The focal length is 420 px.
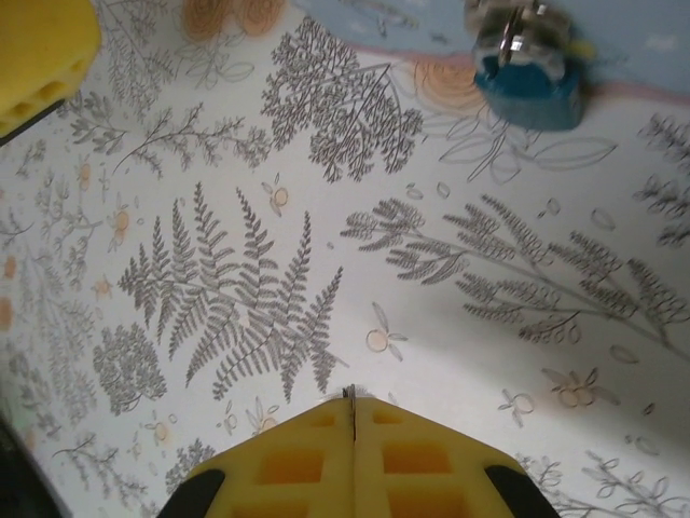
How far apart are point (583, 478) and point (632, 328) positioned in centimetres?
4.4

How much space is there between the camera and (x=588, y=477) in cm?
11.5

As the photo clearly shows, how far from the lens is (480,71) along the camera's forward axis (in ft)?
0.35

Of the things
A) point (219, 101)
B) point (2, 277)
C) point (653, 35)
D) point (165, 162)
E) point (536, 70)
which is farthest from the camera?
point (2, 277)

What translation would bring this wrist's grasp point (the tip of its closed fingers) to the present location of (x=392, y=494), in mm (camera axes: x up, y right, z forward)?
(3, 5, -35)

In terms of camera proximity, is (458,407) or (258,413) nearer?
(458,407)

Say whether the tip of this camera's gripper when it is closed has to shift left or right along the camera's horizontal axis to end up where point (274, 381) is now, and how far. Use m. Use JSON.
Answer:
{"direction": "left", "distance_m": 0.033}

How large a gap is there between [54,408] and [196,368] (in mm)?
161

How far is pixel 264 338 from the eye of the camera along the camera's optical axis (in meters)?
0.18

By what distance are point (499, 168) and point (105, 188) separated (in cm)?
23.8

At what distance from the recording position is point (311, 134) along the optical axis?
0.17 meters

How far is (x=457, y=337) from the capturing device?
0.14 metres

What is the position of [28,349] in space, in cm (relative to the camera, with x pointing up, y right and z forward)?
(-6.8, -24.2, 31.5)

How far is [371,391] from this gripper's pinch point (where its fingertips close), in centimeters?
6.2

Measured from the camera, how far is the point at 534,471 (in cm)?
12.3

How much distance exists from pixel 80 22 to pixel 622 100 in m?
0.16

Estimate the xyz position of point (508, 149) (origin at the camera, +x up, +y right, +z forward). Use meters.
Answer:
(0.034, 0.050, 0.130)

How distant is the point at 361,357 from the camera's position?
15.6 cm

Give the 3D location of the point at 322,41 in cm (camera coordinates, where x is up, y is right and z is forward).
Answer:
(8.9, -1.0, 17.1)

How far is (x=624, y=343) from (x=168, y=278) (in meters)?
0.20

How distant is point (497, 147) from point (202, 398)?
17.3cm

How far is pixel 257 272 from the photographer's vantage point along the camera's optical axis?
0.613ft

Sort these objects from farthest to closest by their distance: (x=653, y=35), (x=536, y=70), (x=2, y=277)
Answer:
(x=2, y=277)
(x=536, y=70)
(x=653, y=35)

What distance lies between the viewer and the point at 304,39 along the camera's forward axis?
0.18 metres

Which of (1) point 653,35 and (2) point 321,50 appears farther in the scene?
(2) point 321,50

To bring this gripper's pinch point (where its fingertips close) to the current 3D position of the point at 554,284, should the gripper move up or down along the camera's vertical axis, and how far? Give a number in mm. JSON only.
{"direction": "up", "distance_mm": 28}

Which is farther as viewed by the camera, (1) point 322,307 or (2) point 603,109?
(1) point 322,307
